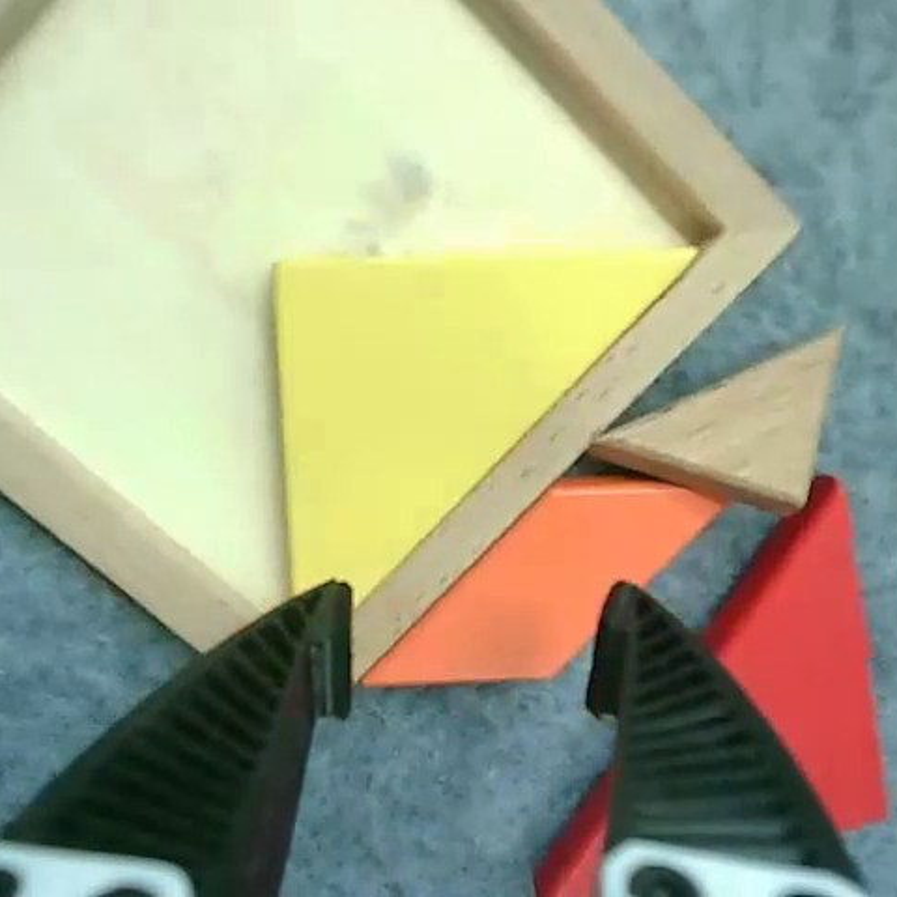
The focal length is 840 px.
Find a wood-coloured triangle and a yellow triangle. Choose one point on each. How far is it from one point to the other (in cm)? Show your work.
Wood-coloured triangle: at (740, 440), depth ≈ 13.8 cm
Yellow triangle: at (423, 400), depth ≈ 13.7 cm
Offset across the image ≈ 5.2 cm
Depth offset = 13.8 - 13.7 = 0.1 cm
Distance = √(offset across the image² + depth offset²) = √(5.2² + 0.1²) = 5.2 cm
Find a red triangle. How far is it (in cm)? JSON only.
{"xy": [797, 694], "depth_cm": 15.1}
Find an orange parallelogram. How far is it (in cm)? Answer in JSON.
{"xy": [535, 582], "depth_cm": 14.5}
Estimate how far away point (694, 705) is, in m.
0.095
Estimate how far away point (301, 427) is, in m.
0.137
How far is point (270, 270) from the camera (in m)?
0.137
